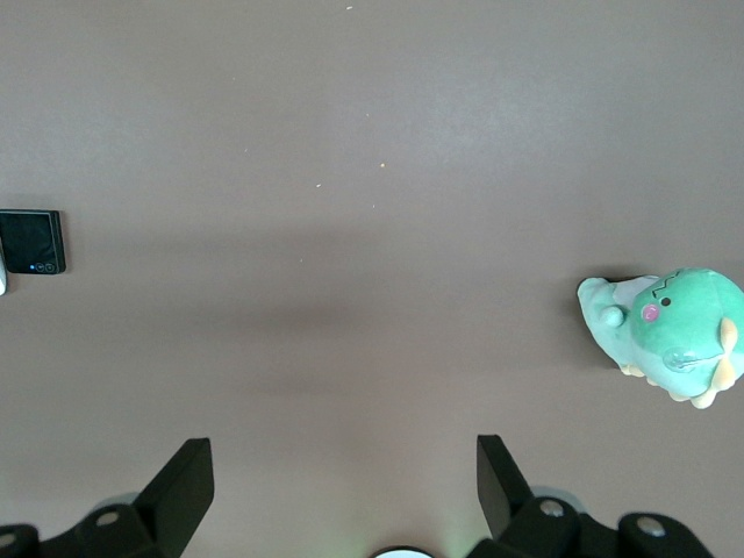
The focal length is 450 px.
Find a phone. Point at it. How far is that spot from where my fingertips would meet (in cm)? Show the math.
Where the fingertips would meet: pixel (345, 444), depth ≈ 16.4 cm
Phone: pixel (31, 242), depth ≈ 57.6 cm
Forward = object depth − fingertip depth = 57.6 − 16.4 = 41.2 cm
Right of the fingertips ≈ -43.2 cm
Down from the fingertips ≈ -11.0 cm
Straight-line distance = √(forward² + right² + down²) = √(41.2² + (-43.2)² + (-11.0)²) = 60.7 cm
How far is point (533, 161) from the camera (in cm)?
53.9
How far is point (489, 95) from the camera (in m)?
0.524
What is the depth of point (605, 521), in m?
0.649
